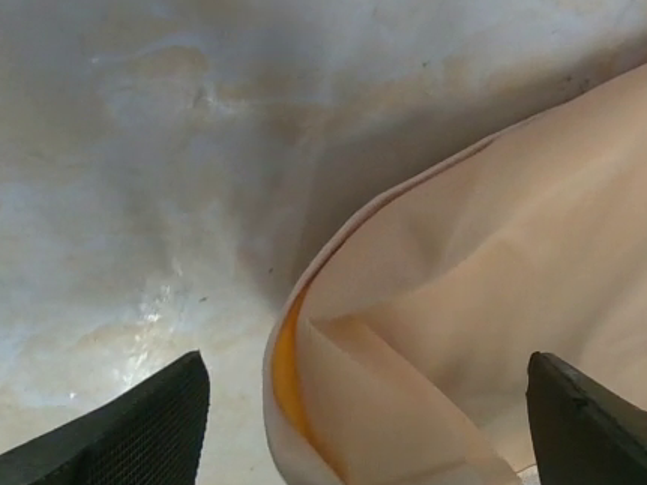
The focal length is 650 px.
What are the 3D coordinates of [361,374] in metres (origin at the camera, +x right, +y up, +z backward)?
(0.009, -0.031, -0.151)

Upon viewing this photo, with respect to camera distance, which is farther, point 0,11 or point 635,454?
point 0,11

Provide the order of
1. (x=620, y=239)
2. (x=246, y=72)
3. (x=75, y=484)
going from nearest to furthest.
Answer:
(x=75, y=484) → (x=246, y=72) → (x=620, y=239)

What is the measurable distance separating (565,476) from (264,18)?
0.101 metres

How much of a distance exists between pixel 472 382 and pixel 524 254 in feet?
0.196

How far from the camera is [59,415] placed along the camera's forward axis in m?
0.170

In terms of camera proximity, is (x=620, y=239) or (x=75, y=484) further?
(x=620, y=239)

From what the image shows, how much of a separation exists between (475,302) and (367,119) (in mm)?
84

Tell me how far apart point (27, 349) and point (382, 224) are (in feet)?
0.289

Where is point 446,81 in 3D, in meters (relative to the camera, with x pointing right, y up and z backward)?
(0.029, 0.037, -0.150)

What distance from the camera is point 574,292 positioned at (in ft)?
0.746

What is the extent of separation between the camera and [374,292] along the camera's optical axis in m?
0.165

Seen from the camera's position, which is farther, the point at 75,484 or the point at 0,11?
the point at 0,11

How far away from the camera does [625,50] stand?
0.166 meters

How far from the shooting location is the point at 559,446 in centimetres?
11.6

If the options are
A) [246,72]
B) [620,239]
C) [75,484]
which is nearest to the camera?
[75,484]

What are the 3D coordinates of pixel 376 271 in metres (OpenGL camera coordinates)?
(0.014, -0.007, -0.164)

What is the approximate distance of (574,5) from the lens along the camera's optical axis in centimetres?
15.1

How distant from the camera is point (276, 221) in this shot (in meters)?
0.158

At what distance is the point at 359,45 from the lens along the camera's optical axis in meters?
0.136

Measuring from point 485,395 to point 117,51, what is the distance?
0.186m

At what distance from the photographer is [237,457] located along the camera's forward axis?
0.717ft

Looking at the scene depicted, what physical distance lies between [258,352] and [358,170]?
0.063 m
